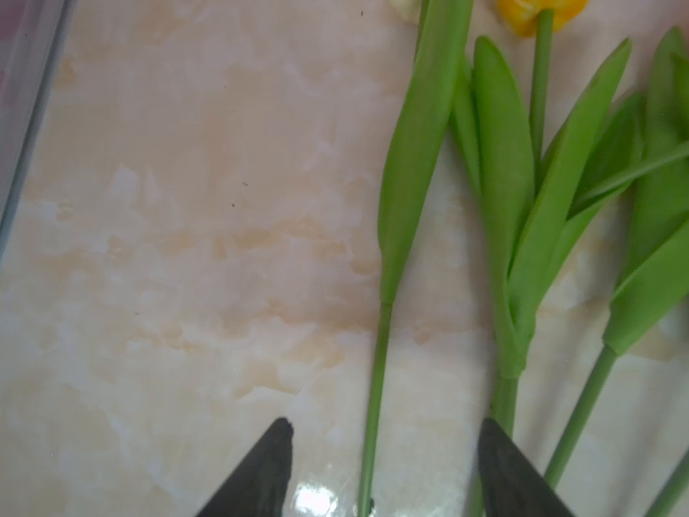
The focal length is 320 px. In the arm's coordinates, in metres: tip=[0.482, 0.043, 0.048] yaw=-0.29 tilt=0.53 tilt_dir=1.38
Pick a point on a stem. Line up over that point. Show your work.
Stem: pixel (687, 468)
Where the gripper would land: (384, 393)
Gap right in the image ≈ 0.117 m
Gap up in the image ≈ -0.026 m
Image right, in the arm's axes = (cos(yaw), sin(yaw)) = (cos(-0.29), sin(-0.29)) = (0.958, -0.286)
Image up, in the arm's axes = (-sin(yaw), cos(yaw)) = (0.286, 0.958)
Move = gap right × image right + gap up × image up = 0.117 × (0.958, -0.286) + (-0.026) × (0.286, 0.958) = (0.105, -0.058) m
Target = tip + move = (0.482, 0.043) + (0.105, -0.058) = (0.587, -0.015) m
Distance to move = √(0.105² + (-0.058)²) = 0.120 m
Lined up before moving (within 0.02 m)? 0.120 ≥ 0.02, so no
